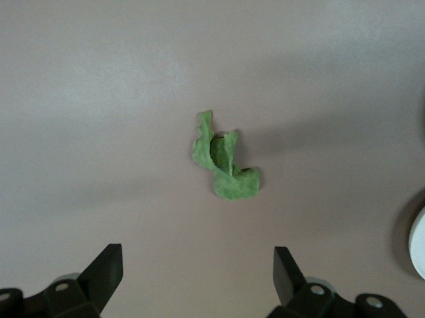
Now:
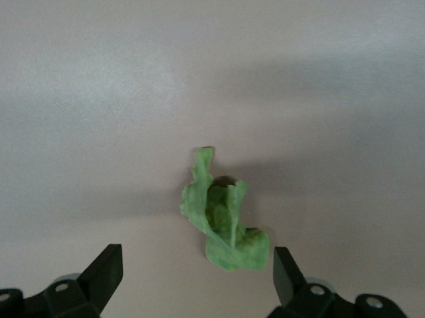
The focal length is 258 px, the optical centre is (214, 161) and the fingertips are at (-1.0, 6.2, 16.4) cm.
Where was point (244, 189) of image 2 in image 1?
[236, 136]
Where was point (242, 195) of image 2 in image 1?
[235, 141]
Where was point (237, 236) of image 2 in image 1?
[234, 171]
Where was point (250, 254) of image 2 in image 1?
[244, 182]
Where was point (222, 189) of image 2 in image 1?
[220, 139]
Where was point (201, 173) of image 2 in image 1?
[204, 128]
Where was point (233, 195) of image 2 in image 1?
[228, 140]
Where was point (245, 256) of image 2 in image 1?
[241, 183]
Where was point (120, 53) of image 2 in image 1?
[140, 51]
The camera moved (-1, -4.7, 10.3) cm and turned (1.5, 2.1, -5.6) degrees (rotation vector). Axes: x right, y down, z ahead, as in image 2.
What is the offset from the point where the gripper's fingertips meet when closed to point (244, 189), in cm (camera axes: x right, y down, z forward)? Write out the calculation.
Same point in image 1: (236, 136)
Lens distortion: small
Corrected for the turn = (236, 136) rotated by (-1.5, -2.1, 5.6) degrees = (228, 145)
Parallax in y = 145 - 189 = -44 px
Pixels from centre = 145 - 161 = -16 px
Depth = (focal length * move down - pixels from centre * move ahead) / parallax = (258 * (-4.7) - (-16) * 10.3) / (-44) = (-1212.6 - (-164.8)) / (-44) = -1047.8 / (-44) = 23.8 cm
Right of the camera = (x - centre x) * depth / focal length = (244 - 214) * 23.8 / 258 = 2.8 cm
Down from the camera = (y - centre y) * depth / focal length = (189 - 161) * 23.8 / 258 = 2.6 cm
From the fingertips = (right, down, depth) - fingertips = (2.8, 2.6, 23.8) - (-1.0, 6.2, 16.4) = (3.8, -3.6, 7.4) cm
Is that point where the fingertips would close? no
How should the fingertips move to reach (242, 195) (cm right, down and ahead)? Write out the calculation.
Same point in image 1: (235, 141)
Lens distortion: small
Corrected for the turn = (235, 141) rotated by (-1.5, -2.1, 5.6) degrees = (227, 149)
Parallax in y = 149 - 195 = -46 px
Pixels from centre = 149 - 161 = -12 px
Depth = (focal length * move down - pixels from centre * move ahead) / parallax = (258 * (-4.7) - (-12) * 10.3) / (-46) = (-1212.6 - (-123.6)) / (-46) = -1089 / (-46) = 23.7 cm
Right of the camera = (x - centre x) * depth / focal length = (242 - 214) * 23.7 / 258 = 2.6 cm
Down from the camera = (y - centre y) * depth / focal length = (195 - 161) * 23.7 / 258 = 3.1 cm
From the fingertips = (right, down, depth) - fingertips = (2.6, 3.1, 23.7) - (-1.0, 6.2, 16.4) = (3.6, -3.1, 7.3) cm
Is that point where the fingertips would close? no
